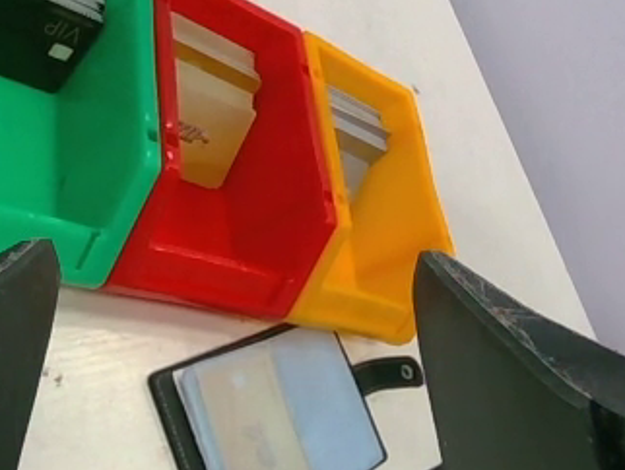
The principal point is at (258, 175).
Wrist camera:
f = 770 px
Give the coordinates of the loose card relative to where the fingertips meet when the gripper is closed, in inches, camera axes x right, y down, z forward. (0.5, 4.8, 10.6)
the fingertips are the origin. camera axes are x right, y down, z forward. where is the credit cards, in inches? (-4.3, -4.0, 8.7)
